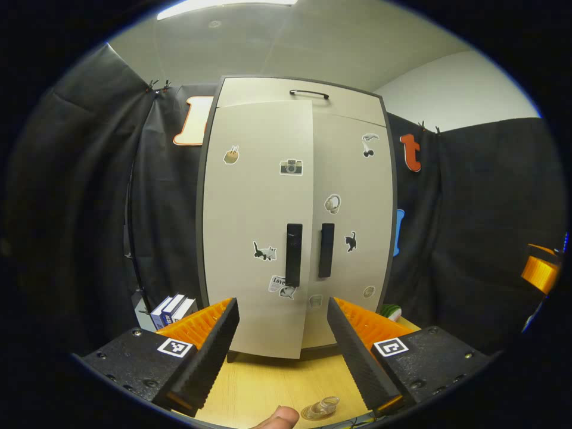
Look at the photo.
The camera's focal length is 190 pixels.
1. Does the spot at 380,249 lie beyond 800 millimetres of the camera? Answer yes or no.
no
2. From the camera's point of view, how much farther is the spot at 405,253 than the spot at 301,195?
555 millimetres
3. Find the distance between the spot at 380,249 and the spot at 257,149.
433 millimetres
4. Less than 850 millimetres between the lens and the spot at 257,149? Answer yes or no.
yes
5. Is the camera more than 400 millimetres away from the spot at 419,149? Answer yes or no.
yes
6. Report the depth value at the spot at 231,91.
425 millimetres
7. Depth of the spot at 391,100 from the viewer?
1728 millimetres
